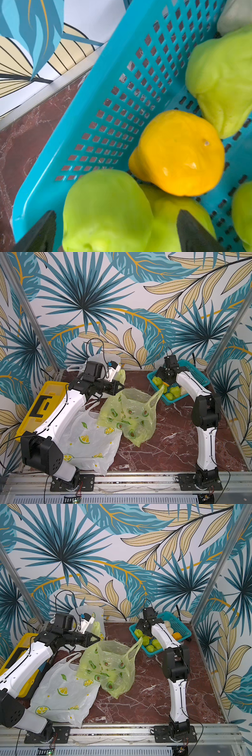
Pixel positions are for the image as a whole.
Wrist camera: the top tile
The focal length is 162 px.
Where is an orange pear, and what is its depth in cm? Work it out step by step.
Location: (178, 154)
Edges: (141, 134), (222, 174)
Size in the image = sqrt((222 - 141)**2 + (174 - 134)**2) = 90 px
Real size ~ 7.0 cm
Distance from the camera = focal length * real size / size in the image = 162 * 7.0 / 90 = 12.6 cm
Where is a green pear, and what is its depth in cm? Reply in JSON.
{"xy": [106, 221], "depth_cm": 9.9}
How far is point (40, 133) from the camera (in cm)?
27.2
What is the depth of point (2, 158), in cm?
30.2
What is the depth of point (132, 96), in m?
0.15
